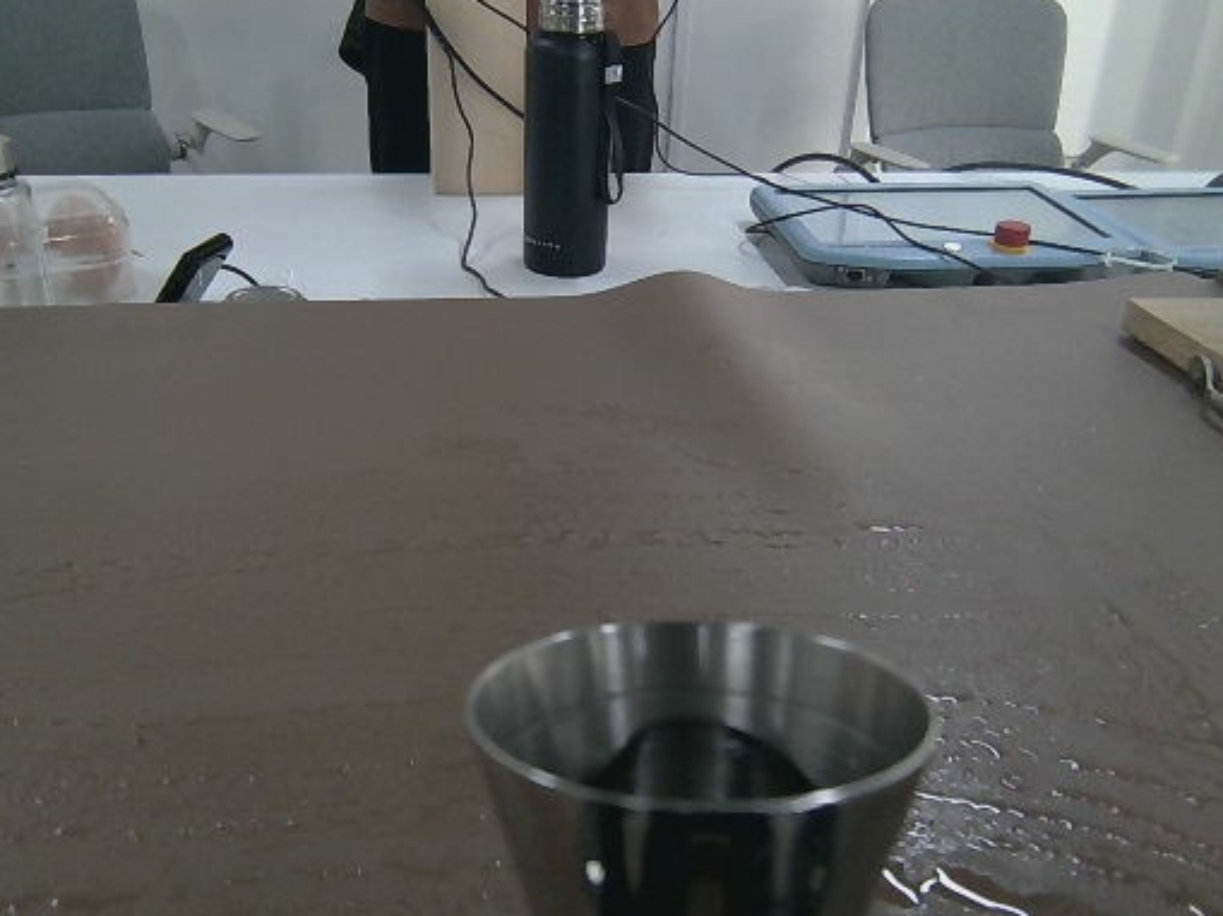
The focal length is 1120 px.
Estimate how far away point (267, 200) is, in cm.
109.8
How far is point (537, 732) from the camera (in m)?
0.171
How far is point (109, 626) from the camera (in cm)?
31.9
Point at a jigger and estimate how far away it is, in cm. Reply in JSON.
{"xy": [705, 782], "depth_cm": 17.4}
